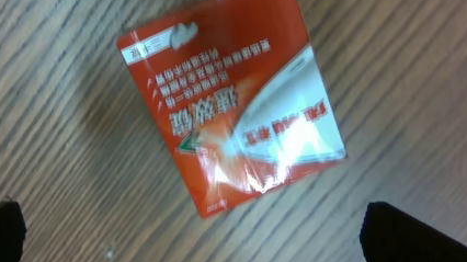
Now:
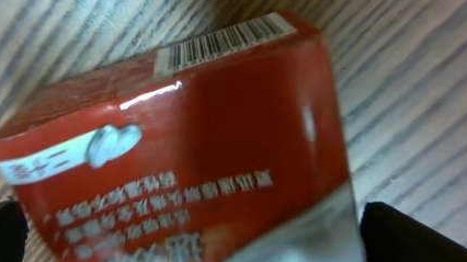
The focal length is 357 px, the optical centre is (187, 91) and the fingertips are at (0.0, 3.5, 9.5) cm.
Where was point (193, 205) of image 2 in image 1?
[228, 68]
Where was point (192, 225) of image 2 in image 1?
[229, 81]
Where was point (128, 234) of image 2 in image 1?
[194, 90]
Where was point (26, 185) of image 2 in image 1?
[138, 62]
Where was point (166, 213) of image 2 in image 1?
[214, 74]
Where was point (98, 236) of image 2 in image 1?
[177, 91]
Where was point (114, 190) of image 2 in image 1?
[185, 62]
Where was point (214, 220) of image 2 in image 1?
[240, 76]
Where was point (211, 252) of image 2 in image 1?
[241, 99]
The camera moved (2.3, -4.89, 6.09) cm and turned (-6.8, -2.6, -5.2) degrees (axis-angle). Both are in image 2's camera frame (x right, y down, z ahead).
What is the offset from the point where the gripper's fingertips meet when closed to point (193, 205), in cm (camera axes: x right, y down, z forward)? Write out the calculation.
Same point in image 1: (228, 68)
Lens distortion: small
Corrected for the turn = (228, 68) rotated by (6.8, 2.6, 5.2) degrees = (249, 29)
Parallax in y = 29 - 205 = -176 px
Pixels from centre = 29 - 91 = -62 px
Depth = (focal length * move down - pixels from centre * move ahead) / parallax = (357 * (-4.89) - (-62) * 6.09) / (-176) = (-1745.73 - (-377.58)) / (-176) = -1368.15 / (-176) = 7.8 cm
Right of the camera = (x - centre x) * depth / focal length = (193 - 187) * 7.8 / 357 = 0.1 cm
Down from the camera = (y - centre y) * depth / focal length = (205 - 91) * 7.8 / 357 = 2.5 cm
From the fingertips = (right, down, depth) - fingertips = (0.1, 2.5, 7.8) - (0.0, 3.5, 9.5) = (0.1, -1.0, -1.7) cm
Would the fingertips close on that exact spot? maybe
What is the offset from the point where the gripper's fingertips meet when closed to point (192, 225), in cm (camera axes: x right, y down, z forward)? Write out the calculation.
Same point in image 1: (229, 81)
Lens distortion: small
Corrected for the turn = (229, 81) rotated by (6.8, 2.6, 5.2) degrees = (249, 43)
Parallax in y = 43 - 225 = -182 px
Pixels from centre = 43 - 91 = -48 px
Depth = (focal length * move down - pixels from centre * move ahead) / parallax = (357 * (-4.89) - (-48) * 6.09) / (-182) = (-1745.73 - (-292.32)) / (-182) = -1453.41 / (-182) = 8.0 cm
Right of the camera = (x - centre x) * depth / focal length = (192 - 187) * 8.0 / 357 = 0.1 cm
Down from the camera = (y - centre y) * depth / focal length = (225 - 91) * 8.0 / 357 = 3.0 cm
From the fingertips = (right, down, depth) - fingertips = (0.1, 3.0, 8.0) - (0.0, 3.5, 9.5) = (0.1, -0.5, -1.5) cm
Would the fingertips close on that exact spot? maybe
